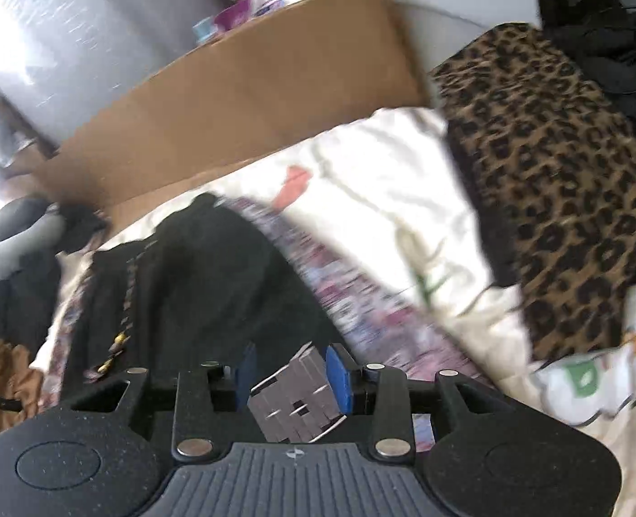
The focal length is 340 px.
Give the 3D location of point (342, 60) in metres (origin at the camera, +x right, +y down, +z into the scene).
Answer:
(0.033, -0.245, 0.370)

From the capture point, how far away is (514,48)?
256mm

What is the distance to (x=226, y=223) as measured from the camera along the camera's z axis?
0.388 meters

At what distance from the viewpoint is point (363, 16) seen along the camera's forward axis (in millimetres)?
322

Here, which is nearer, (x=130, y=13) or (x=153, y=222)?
(x=130, y=13)

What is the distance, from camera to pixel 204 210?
0.425 m

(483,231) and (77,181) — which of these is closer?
(483,231)

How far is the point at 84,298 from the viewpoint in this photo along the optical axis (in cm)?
47.1

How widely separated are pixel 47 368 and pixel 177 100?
1.721ft

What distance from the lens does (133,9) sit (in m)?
0.350

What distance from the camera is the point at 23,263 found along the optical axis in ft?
1.665

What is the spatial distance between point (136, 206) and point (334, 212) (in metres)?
0.498

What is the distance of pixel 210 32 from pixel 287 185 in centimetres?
27.4

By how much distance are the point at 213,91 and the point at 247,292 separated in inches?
10.90

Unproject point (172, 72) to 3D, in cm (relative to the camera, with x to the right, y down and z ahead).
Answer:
(-19.5, -25.8, 38.3)

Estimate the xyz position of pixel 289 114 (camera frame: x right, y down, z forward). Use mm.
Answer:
(-36, -193, 428)

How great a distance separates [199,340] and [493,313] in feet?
0.938

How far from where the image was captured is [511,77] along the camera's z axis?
251 millimetres

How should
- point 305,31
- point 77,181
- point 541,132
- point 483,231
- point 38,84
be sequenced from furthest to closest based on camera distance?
1. point 77,181
2. point 38,84
3. point 305,31
4. point 483,231
5. point 541,132

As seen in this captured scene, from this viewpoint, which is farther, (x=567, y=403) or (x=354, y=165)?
(x=354, y=165)

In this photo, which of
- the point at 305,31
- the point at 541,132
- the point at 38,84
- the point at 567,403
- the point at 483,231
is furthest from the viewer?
the point at 38,84

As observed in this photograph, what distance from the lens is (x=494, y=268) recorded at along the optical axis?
0.850ft

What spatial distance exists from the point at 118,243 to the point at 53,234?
8.71 inches
